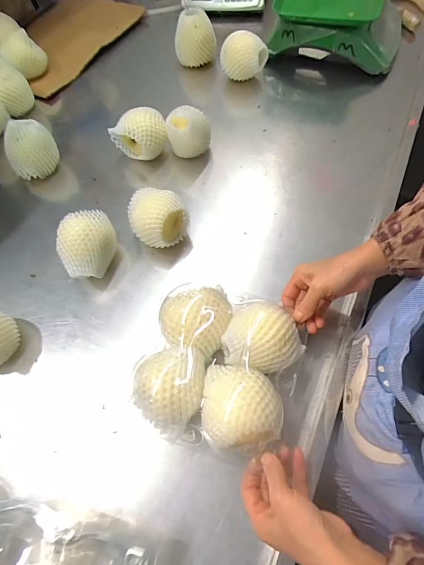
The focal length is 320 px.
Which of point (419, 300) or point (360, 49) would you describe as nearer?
point (419, 300)

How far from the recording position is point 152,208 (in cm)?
46.8

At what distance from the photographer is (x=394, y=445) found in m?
0.292

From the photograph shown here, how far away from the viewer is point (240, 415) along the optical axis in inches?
12.69

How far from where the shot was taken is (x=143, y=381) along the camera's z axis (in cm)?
36.1

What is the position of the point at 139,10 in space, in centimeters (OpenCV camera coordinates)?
(-20.0, -75.3, 87.5)

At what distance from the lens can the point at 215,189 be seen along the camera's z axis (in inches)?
23.46

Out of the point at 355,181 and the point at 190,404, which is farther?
the point at 355,181

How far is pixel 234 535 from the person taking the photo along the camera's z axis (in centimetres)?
35.4

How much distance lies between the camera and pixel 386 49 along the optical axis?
0.772 m

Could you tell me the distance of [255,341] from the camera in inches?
14.44

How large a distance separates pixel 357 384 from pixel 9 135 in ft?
2.179

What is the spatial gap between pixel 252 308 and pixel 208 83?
24.73 inches

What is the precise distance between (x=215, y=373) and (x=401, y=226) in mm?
268

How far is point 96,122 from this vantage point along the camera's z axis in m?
0.824

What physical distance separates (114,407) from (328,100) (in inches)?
30.81

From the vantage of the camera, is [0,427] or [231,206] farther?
[231,206]

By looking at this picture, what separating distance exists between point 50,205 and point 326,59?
2.307ft

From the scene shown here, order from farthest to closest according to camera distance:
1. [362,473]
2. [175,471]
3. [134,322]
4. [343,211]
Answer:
1. [343,211]
2. [134,322]
3. [175,471]
4. [362,473]

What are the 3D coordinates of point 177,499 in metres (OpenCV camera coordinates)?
(-0.040, 0.256, 0.372)

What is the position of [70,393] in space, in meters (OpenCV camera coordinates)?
(-0.196, 0.155, 0.439)

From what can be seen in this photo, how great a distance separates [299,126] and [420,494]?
0.654m

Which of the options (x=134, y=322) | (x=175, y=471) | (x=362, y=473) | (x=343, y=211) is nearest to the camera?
(x=362, y=473)
